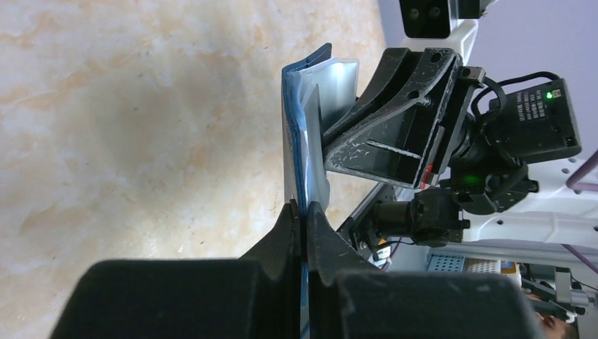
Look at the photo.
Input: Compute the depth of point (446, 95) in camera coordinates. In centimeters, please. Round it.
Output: about 22 cm
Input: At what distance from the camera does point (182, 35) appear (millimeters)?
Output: about 258 mm
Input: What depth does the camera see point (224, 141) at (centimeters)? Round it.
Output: about 29 cm
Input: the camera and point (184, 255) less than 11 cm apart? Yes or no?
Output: no
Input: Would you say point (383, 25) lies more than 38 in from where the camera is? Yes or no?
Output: no
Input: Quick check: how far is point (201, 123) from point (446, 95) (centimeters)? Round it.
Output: about 20 cm
